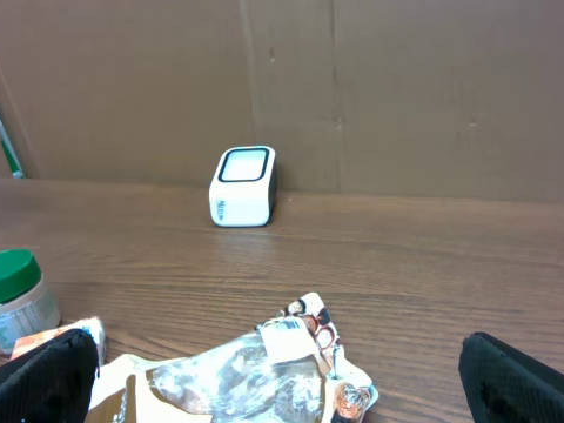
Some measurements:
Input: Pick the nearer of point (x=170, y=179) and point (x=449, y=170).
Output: point (x=449, y=170)
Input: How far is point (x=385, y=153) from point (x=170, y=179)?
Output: 44.0 centimetres
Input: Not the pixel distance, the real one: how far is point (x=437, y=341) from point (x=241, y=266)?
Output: 23.8 centimetres
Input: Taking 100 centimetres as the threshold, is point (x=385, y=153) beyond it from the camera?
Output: no
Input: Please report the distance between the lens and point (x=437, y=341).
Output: 33.3 centimetres
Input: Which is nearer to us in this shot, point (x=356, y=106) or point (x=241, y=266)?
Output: point (x=241, y=266)
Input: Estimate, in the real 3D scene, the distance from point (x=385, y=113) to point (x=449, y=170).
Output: 12.8 centimetres
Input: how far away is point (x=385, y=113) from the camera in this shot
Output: 56.6 centimetres
